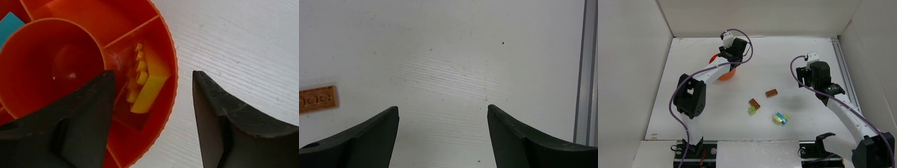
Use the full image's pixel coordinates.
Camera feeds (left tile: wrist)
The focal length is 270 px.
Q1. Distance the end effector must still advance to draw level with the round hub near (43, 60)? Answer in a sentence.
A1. The gripper's remaining advance to be level with the round hub near (43, 60) is 3.7 cm.

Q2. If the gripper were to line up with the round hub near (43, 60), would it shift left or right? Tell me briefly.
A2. The round hub near (43, 60) lies to the gripper's left.

